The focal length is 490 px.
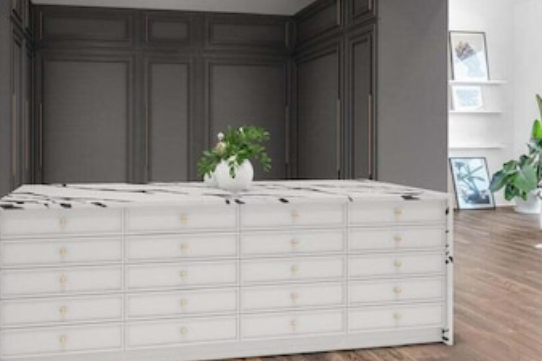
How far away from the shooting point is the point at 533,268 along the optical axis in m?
4.56

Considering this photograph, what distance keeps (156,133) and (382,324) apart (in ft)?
12.1

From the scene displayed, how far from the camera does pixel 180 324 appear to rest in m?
2.41

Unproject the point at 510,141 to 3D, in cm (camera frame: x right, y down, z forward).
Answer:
(347, -62, 811)

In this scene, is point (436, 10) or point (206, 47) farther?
point (206, 47)

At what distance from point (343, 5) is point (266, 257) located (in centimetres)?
326

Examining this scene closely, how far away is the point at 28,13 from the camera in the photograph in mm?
4706

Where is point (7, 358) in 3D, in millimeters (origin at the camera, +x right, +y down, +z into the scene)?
(-1192, 805, 2130)

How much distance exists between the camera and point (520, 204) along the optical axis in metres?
7.67

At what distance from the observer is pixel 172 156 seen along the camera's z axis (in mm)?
5730

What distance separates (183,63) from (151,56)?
15.3 inches

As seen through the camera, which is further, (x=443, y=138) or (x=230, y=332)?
(x=443, y=138)

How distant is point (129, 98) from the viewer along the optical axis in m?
5.50

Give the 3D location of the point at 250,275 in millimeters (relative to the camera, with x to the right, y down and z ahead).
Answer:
(-116, 459, 2509)

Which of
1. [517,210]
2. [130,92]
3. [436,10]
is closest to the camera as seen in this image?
[436,10]

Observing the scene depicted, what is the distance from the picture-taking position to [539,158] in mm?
7442

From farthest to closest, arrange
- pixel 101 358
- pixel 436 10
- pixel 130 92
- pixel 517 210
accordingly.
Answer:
pixel 517 210 > pixel 130 92 > pixel 436 10 > pixel 101 358

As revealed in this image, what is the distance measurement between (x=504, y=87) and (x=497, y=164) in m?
1.16

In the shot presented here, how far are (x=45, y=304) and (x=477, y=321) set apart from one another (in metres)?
2.46

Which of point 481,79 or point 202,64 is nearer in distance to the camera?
point 202,64

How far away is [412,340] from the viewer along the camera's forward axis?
2.85m

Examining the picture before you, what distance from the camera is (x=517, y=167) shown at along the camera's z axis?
742 cm

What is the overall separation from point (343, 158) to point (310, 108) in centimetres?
95
